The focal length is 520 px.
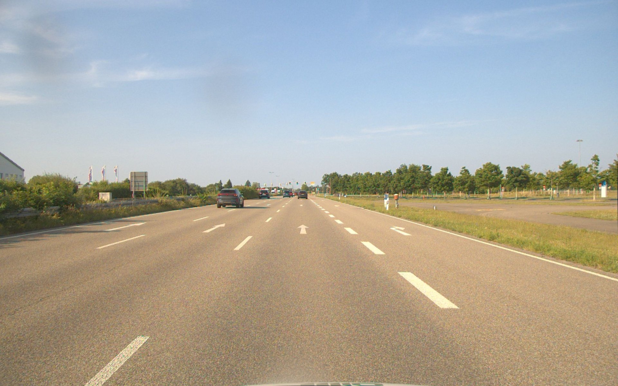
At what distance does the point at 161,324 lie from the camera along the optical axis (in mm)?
5955

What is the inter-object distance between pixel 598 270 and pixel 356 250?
556 cm

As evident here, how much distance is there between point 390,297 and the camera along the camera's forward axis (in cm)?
755

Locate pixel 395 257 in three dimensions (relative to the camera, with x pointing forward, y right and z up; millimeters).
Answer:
(12015, 1880, -1494)

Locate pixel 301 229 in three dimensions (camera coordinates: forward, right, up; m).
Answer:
(19.96, -0.49, -1.46)

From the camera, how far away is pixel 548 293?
26.4ft

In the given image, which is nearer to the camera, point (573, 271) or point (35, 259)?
point (573, 271)

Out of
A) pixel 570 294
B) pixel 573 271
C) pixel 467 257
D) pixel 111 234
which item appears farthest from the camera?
pixel 111 234

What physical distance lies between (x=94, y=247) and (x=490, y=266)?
32.0ft

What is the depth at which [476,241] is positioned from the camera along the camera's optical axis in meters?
16.2

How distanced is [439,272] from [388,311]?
3514 mm

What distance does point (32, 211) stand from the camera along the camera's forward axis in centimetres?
1984

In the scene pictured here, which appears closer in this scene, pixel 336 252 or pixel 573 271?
pixel 573 271

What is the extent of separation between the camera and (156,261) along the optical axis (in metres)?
11.1

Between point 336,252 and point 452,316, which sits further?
point 336,252

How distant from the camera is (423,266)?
10.7 m

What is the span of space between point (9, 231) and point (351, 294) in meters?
13.7

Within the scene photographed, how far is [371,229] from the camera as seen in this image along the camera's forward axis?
20.4m

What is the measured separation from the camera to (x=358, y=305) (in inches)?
276

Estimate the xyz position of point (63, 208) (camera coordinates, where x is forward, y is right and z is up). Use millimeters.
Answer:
(22203, -10711, -764)

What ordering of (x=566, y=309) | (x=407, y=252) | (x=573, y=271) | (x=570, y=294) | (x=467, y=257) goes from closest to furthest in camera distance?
(x=566, y=309)
(x=570, y=294)
(x=573, y=271)
(x=467, y=257)
(x=407, y=252)

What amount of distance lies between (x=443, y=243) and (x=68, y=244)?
10619 mm

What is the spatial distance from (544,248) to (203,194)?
42.2 meters
